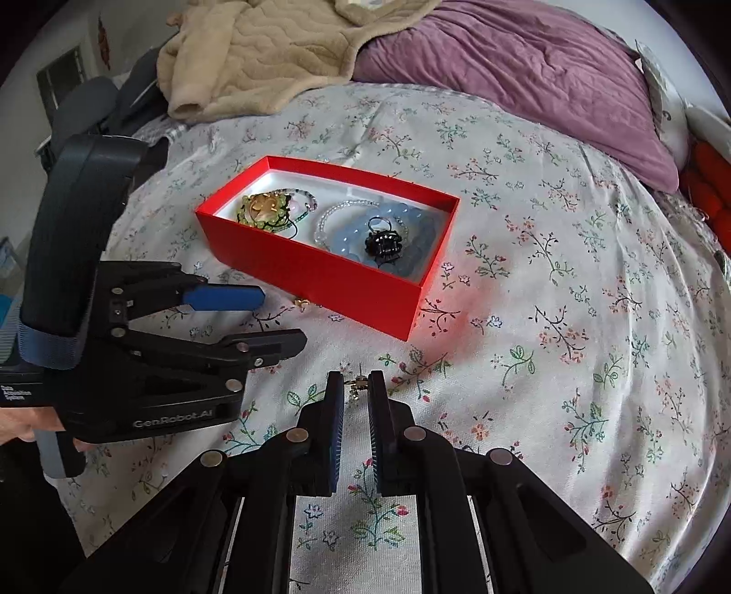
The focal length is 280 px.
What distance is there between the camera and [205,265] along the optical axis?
222 millimetres

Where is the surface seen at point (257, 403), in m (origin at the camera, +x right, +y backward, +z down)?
(-0.062, -0.160, 0.059)

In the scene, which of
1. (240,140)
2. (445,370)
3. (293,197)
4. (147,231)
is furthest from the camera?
(240,140)

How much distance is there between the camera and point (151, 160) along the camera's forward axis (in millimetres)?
642

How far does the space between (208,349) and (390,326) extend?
0.108m

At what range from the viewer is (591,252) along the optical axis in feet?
0.676

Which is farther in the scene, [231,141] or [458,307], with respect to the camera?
[231,141]

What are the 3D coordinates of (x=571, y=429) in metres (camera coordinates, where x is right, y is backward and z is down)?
(0.137, -0.128, 0.077)

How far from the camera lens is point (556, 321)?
6.92 inches

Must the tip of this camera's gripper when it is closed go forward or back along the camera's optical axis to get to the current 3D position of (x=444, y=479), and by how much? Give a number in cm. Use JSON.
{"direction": "back", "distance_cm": 7.3}

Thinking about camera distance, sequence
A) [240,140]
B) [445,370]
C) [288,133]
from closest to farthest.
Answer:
[445,370] < [288,133] < [240,140]

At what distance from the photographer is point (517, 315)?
180 millimetres

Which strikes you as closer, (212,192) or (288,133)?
(212,192)

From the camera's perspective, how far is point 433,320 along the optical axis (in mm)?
189

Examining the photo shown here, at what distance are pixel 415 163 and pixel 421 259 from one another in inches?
7.70

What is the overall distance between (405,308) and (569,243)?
0.201 m

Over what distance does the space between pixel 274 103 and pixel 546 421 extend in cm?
57.4

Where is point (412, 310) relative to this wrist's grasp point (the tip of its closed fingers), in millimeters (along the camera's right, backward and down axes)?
(29, -24, -36)

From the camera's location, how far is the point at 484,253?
220 millimetres

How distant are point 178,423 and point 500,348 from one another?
183 mm

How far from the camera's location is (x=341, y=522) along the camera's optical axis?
0.118 m

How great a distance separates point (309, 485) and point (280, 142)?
0.447 meters

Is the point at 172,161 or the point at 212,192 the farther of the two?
the point at 172,161

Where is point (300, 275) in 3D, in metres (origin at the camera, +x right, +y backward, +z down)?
(-0.037, -0.180, -0.021)

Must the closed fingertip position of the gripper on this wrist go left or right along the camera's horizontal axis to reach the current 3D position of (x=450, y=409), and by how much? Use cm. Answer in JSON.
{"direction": "right", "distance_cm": 5.2}

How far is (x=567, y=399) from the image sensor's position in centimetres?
14.0

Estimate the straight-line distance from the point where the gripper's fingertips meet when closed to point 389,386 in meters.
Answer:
0.039
